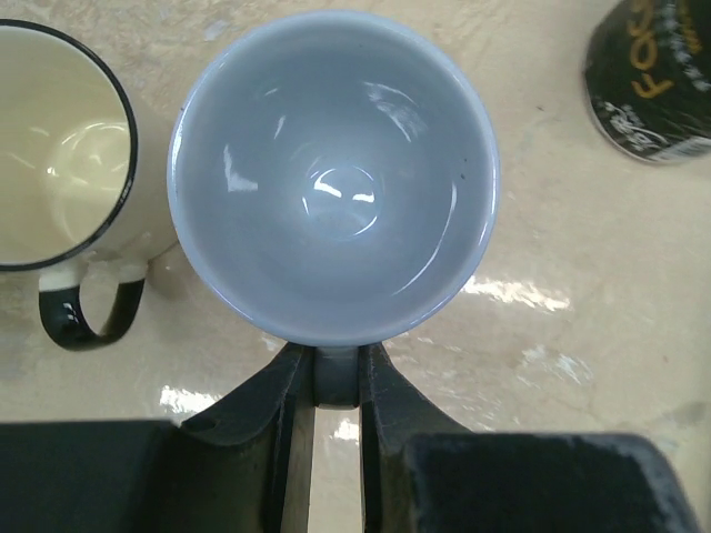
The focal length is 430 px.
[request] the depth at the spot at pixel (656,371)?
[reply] Close to 10.1 inches.
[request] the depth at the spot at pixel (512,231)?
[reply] Close to 9.9 inches.
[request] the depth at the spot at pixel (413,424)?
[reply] Close to 2.9 inches.
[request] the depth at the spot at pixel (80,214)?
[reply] Close to 9.3 inches.
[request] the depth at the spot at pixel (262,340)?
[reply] Close to 9.5 inches.
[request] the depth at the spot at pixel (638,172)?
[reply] Close to 10.1 inches.
